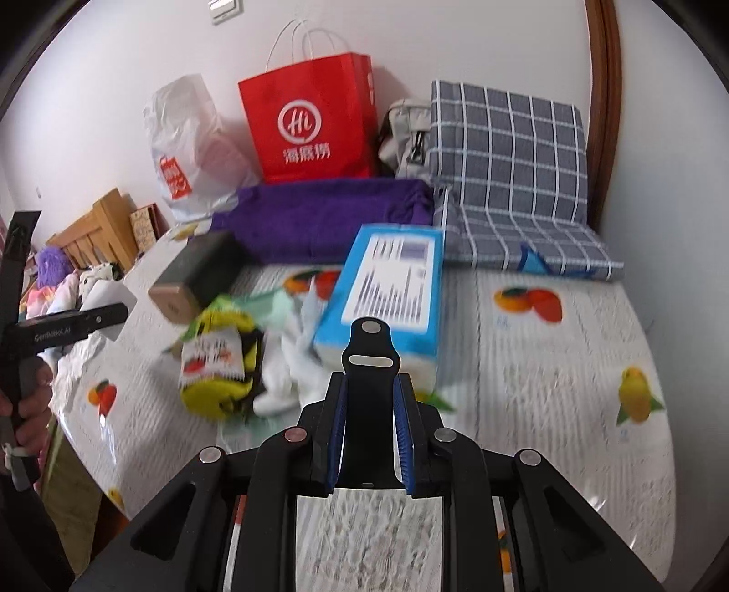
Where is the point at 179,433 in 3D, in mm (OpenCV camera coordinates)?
(-183, 118, 203)

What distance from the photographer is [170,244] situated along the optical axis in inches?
18.61

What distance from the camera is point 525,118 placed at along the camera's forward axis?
312mm

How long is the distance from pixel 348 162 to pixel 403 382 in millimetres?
459

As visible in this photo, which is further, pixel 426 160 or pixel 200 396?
pixel 426 160

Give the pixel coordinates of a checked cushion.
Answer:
(506, 150)

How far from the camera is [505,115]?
31.6 cm

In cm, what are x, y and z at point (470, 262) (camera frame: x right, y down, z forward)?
(11.4, -5.5, 30.4)

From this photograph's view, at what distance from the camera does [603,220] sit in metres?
0.442

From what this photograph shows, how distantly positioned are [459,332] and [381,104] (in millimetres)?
490

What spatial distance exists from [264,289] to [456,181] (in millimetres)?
307

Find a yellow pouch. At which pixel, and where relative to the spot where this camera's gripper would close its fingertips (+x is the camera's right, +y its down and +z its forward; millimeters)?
[219,378], offset (-119, 17, 62)

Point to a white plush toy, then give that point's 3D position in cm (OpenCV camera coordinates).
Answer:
(285, 374), at (-6.6, 5.0, 20.7)

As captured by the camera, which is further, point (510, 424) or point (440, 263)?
point (440, 263)

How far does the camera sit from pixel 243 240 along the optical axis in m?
0.347

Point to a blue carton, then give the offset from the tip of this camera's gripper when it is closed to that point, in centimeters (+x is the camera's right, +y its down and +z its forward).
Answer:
[387, 291], offset (1.2, -5.1, 9.1)

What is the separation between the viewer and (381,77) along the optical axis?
0.417 m

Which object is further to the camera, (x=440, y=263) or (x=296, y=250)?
(x=296, y=250)

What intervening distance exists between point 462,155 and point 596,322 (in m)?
0.288

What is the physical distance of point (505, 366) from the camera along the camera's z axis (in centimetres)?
22.4

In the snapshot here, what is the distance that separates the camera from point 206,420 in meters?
0.213
